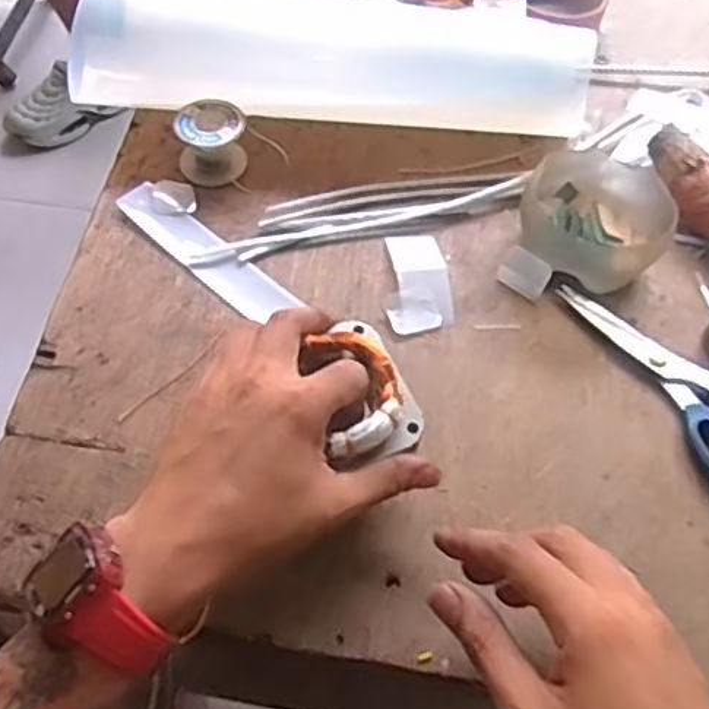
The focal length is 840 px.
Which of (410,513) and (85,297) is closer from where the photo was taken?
(410,513)

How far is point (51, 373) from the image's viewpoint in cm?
50.7

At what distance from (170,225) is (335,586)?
0.271 m

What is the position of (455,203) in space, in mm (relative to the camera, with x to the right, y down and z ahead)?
(71, -111, 601)

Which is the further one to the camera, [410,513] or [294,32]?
[294,32]

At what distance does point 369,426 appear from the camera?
1.389ft

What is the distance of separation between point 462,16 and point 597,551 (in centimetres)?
43.3

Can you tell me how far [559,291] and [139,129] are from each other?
0.331 m

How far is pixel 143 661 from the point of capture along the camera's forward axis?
366 millimetres

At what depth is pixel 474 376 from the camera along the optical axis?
0.530 metres

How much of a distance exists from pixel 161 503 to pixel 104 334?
17.9 cm

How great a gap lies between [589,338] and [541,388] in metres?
0.050

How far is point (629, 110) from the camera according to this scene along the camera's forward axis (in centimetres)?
67.2

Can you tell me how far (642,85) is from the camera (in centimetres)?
68.9

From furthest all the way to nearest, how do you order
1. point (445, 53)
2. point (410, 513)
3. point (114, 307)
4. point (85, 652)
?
1. point (445, 53)
2. point (114, 307)
3. point (410, 513)
4. point (85, 652)

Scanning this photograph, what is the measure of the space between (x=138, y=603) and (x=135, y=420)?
0.155 m

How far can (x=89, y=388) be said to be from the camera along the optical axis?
0.504m

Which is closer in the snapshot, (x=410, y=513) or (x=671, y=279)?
(x=410, y=513)

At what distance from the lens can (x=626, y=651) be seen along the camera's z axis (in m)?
0.340

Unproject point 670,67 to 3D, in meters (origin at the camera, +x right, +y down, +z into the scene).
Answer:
(0.263, -0.244, 0.711)

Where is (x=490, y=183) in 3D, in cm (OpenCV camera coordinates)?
(9.7, -12.7, 61.3)

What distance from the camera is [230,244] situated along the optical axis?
571 millimetres

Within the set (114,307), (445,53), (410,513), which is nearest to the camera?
(410,513)
